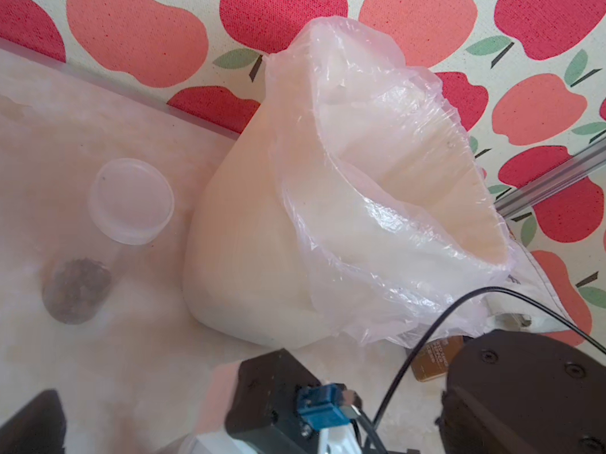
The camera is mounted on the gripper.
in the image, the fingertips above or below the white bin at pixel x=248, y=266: Below.
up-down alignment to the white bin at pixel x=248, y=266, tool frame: 12 cm down.
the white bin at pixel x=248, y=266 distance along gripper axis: 20 cm.
